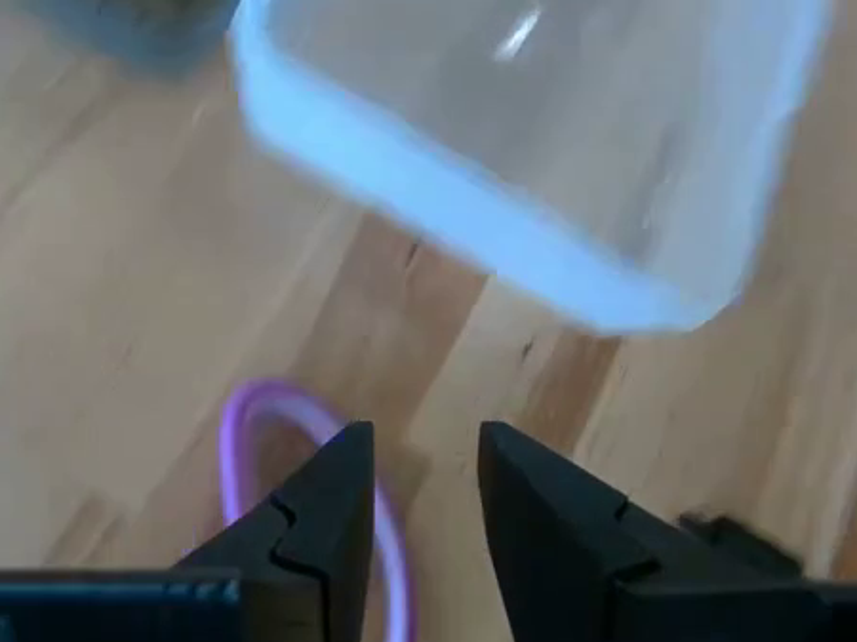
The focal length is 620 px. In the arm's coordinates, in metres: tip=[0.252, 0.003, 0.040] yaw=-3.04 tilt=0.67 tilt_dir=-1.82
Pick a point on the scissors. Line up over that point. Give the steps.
Scissors: at (240, 412)
Where the gripper would land: (371, 474)
Gap right in the picture: about -0.033 m
Gap up in the picture: about 0.013 m
Picture right, in the arm's axes = (cos(yaw), sin(yaw)) = (cos(-3.04), sin(-3.04)) = (-0.995, -0.101)
Picture up, in the arm's axes = (-sin(yaw), cos(yaw)) = (0.101, -0.995)
Move = gap right * picture right + gap up * picture up = -0.033 * (-0.995, -0.101) + 0.013 * (0.101, -0.995) = (0.034, -0.010) m
New position = tip + move = (0.252, 0.003) + (0.034, -0.010) = (0.286, -0.007) m
Distance to move = sqrt(0.034^2 + (-0.010)^2) = 0.035 m
Lined up before moving (within 0.02 m)? 0.035 >= 0.02, so no
